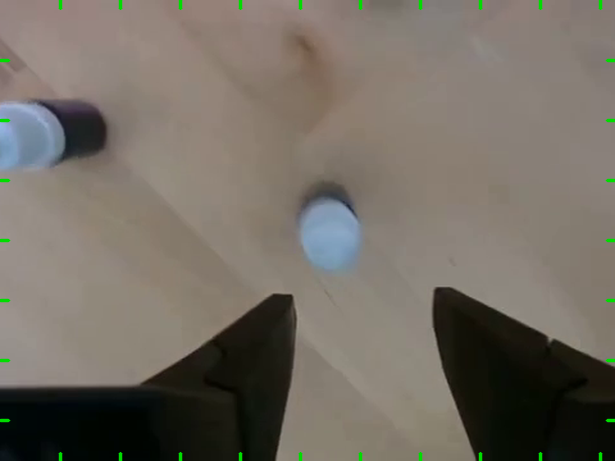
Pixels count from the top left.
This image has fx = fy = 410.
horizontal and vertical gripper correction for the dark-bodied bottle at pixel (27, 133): 9 cm to the left, 4 cm up
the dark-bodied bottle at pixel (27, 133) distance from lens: 11 cm
